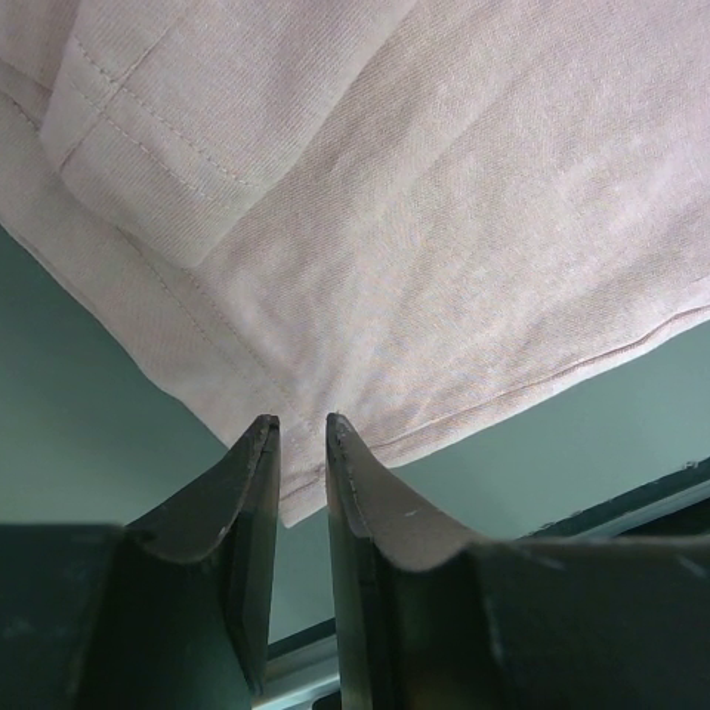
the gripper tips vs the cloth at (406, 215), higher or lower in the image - lower
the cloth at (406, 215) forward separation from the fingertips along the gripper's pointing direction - 0.036 meters
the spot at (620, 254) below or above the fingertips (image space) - above
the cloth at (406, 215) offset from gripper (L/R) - 0.025 meters right
